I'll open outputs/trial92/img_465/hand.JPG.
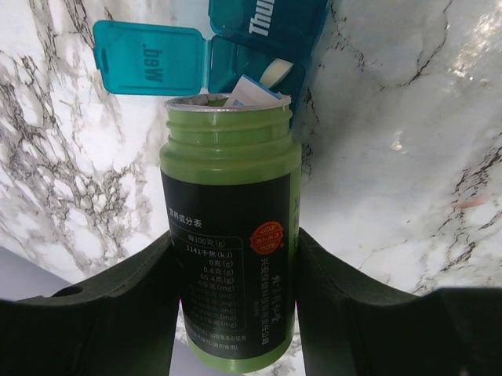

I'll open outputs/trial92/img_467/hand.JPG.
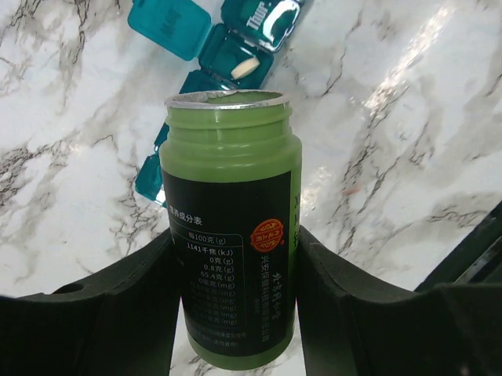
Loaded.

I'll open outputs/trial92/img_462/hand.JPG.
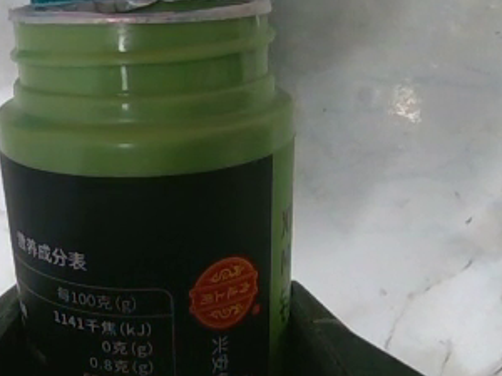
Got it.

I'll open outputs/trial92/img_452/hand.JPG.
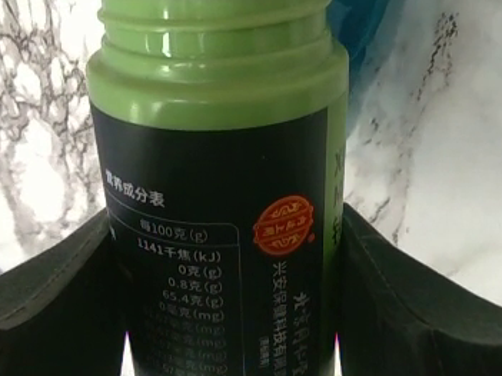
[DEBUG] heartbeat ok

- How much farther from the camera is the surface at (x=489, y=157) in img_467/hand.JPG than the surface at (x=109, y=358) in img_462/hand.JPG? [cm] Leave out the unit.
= 11
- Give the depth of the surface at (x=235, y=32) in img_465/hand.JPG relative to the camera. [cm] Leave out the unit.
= 11
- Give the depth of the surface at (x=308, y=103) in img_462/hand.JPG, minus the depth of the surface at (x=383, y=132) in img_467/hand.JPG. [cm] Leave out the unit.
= -4
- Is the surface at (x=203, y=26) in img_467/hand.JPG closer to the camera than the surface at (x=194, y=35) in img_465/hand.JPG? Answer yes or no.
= No.
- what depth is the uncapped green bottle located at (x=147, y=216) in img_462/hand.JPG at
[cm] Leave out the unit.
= 9
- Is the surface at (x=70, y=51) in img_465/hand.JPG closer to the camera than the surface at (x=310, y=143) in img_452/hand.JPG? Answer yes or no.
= No.
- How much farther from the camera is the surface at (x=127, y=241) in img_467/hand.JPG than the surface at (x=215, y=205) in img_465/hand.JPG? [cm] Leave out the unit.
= 14
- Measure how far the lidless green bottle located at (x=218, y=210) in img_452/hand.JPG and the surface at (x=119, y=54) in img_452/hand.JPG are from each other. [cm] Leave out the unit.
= 3
